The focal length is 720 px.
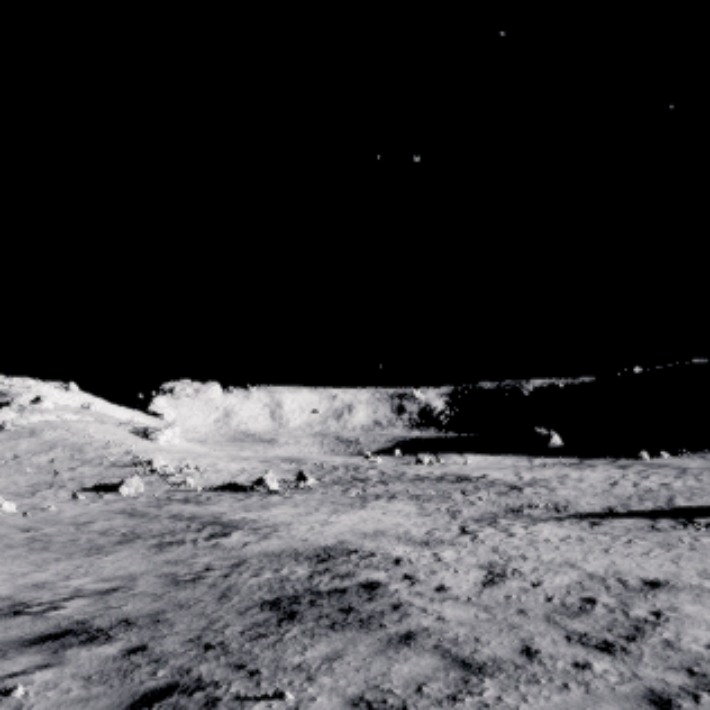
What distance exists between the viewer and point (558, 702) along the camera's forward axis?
814 centimetres

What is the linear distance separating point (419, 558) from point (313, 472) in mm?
50895

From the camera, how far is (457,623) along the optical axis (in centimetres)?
1211

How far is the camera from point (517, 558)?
19.6m

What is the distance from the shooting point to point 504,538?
24.2m

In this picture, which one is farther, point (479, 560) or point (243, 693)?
point (479, 560)

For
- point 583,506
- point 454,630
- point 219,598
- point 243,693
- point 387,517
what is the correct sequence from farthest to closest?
point 583,506, point 387,517, point 219,598, point 454,630, point 243,693

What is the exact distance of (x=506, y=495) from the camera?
1728 inches

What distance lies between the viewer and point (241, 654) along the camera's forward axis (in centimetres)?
1037

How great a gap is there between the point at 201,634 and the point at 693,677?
724 centimetres

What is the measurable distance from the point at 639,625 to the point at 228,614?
710cm

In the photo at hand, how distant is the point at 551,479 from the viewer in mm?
54143

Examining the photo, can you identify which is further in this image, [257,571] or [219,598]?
[257,571]

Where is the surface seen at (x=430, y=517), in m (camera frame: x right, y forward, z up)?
(3.41, 33.36, -7.75)

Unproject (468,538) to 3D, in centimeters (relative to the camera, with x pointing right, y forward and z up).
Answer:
(380, 2454, -638)

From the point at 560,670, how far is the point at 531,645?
128cm

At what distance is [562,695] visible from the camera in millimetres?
8362

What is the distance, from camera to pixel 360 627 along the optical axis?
11.9 m

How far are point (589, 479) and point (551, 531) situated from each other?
28.5 m

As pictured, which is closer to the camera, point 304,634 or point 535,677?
point 535,677

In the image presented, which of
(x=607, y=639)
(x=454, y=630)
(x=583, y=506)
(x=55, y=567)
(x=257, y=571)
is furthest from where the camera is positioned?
(x=583, y=506)

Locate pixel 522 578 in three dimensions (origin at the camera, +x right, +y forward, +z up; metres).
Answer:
(3.76, 16.41, -5.17)

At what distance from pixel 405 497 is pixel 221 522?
15.1m
